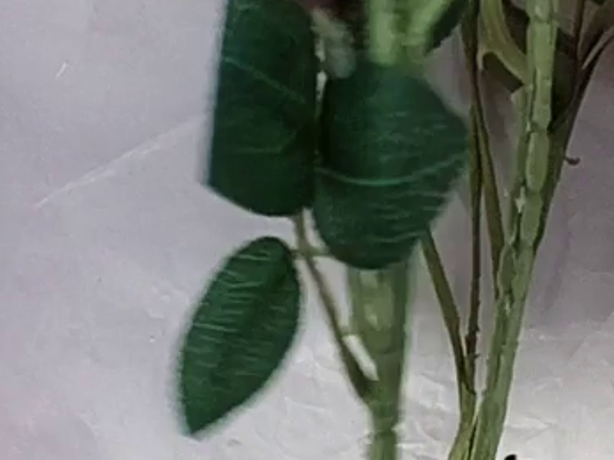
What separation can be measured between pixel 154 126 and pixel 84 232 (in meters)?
0.035

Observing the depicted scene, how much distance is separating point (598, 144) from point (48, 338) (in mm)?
154

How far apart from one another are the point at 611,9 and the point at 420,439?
111 mm

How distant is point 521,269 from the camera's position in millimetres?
136

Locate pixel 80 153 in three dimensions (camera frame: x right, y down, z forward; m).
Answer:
(-0.062, -0.020, 0.156)

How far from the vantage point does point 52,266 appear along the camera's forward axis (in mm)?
158

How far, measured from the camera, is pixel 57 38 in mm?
156

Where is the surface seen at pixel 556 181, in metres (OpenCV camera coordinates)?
(0.056, -0.011, 0.129)

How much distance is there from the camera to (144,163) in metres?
0.153

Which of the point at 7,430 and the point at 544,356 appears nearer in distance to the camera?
the point at 544,356

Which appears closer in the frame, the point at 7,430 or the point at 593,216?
the point at 593,216

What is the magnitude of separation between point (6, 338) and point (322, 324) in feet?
0.305

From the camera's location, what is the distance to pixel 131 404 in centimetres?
15.4

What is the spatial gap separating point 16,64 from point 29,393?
94 mm

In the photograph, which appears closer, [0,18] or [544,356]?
[544,356]

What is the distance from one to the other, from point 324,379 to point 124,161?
0.076 metres

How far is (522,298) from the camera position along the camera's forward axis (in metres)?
0.138

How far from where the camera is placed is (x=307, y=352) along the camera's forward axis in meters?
0.148

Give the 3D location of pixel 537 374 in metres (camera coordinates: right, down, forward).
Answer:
(0.056, 0.036, 0.139)

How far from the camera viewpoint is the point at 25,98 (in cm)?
15.8

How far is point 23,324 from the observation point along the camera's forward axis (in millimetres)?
159
